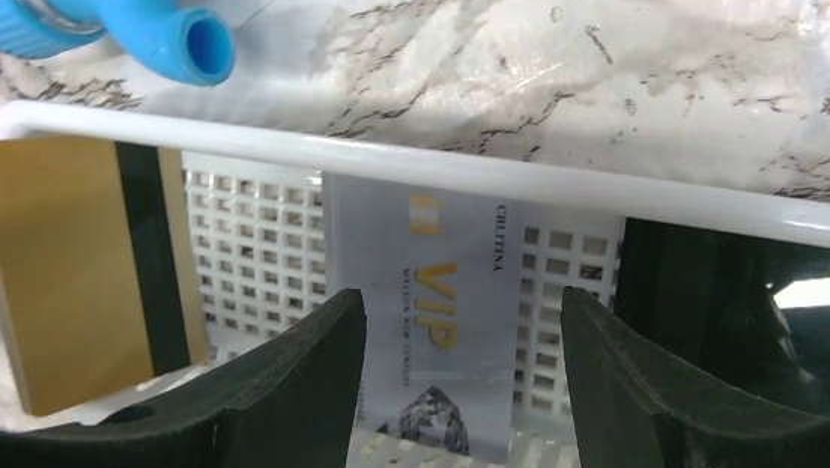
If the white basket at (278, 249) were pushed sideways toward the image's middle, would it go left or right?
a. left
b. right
b

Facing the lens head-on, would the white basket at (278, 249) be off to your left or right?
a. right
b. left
a

